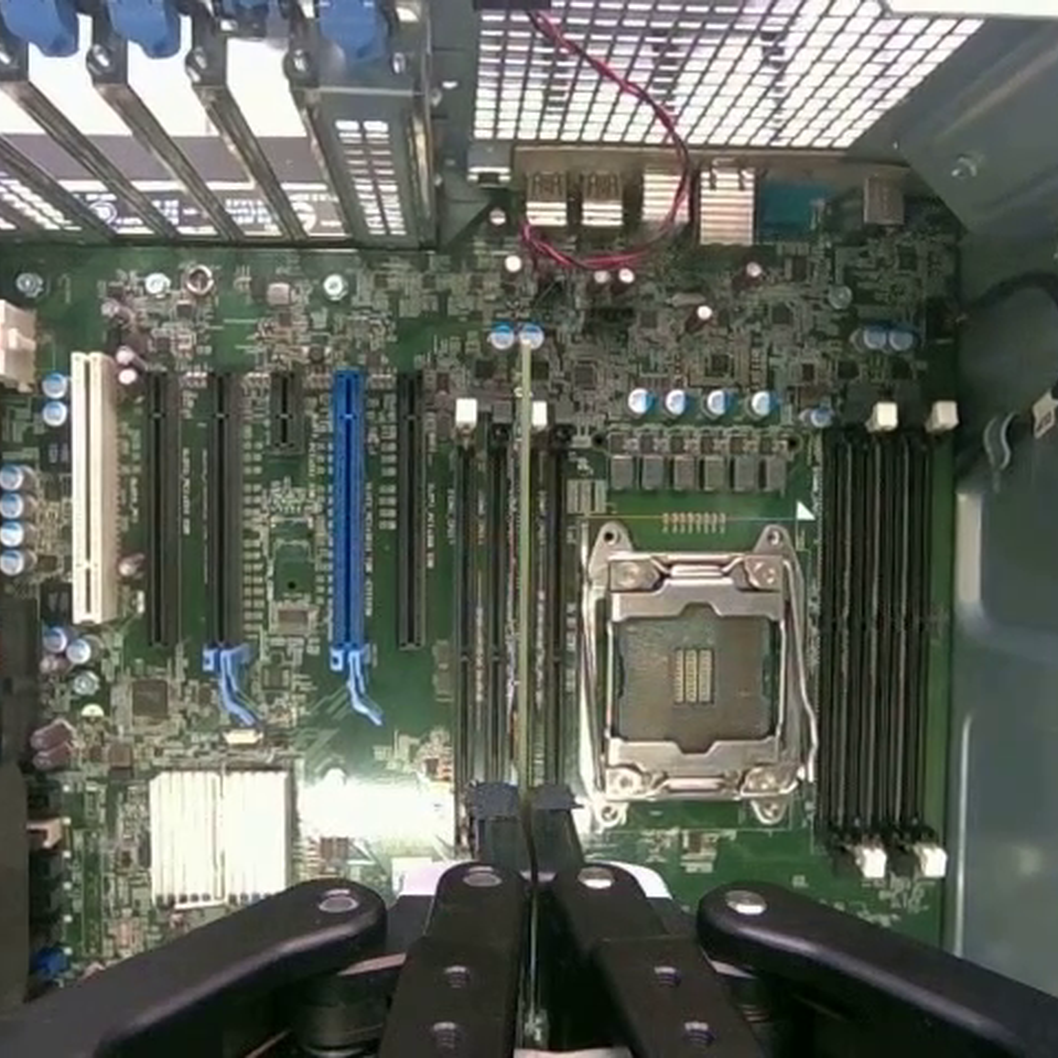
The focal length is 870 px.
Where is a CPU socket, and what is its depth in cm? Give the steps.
Location: (695, 695)
Edge pixels: (695, 555), (698, 800)
Span in the image = √((698 - 695)² + (800 - 555)²) = 245 px
True span ≈ 8.4 cm
Distance = focal length · true span / span in the image = 870 · 8.4 / 245 = 29.8 cm
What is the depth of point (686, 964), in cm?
8.7
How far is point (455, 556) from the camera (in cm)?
29.4
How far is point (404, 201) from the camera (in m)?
0.25
